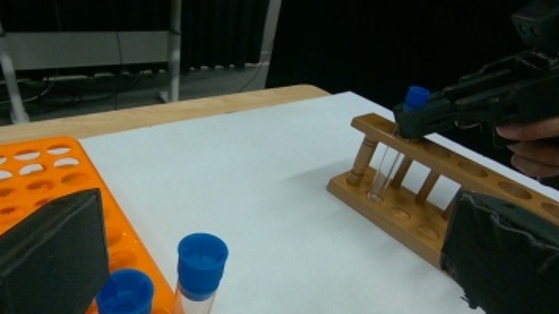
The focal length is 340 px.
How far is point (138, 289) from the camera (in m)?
0.10
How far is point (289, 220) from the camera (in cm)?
32.1
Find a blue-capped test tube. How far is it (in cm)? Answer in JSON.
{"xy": [123, 299], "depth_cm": 9.8}
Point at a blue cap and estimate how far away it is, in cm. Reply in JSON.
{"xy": [202, 248], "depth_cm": 11.3}
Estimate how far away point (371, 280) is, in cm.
27.5
